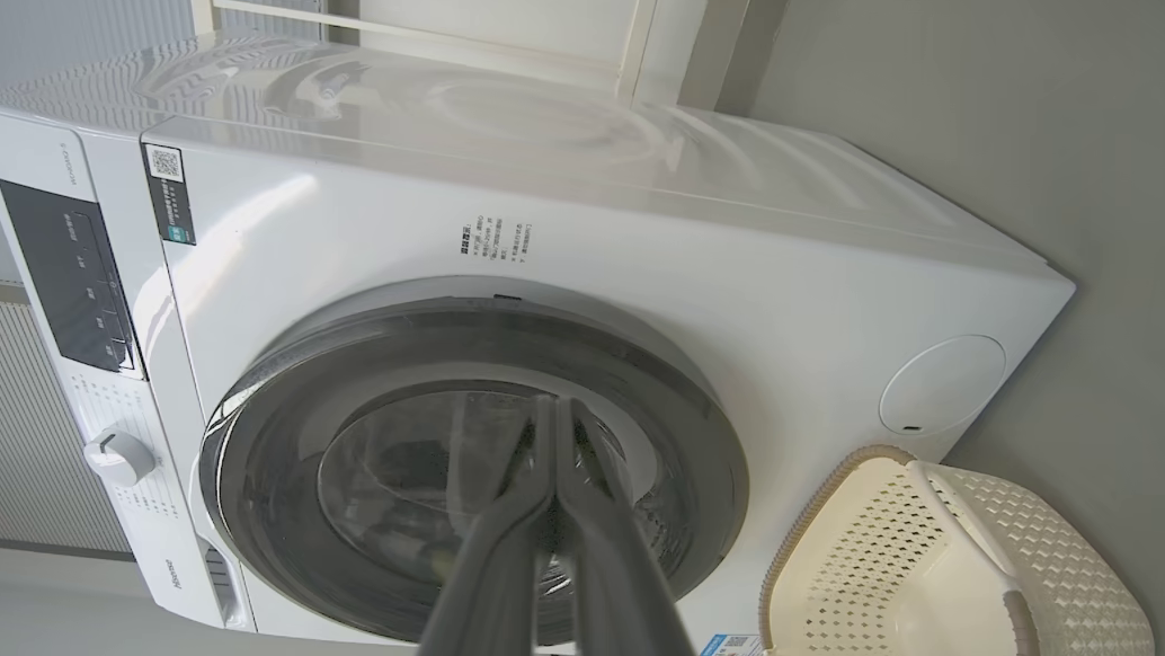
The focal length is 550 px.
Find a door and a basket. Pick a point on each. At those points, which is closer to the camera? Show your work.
Door: at (695, 458), depth ~ 41.1 cm
Basket: at (943, 617), depth ~ 51.0 cm
Compare the depths: 41.1 < 51.0
Answer: door
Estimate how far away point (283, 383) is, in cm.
37.4
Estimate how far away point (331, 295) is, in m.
0.384
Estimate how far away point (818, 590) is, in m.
0.553
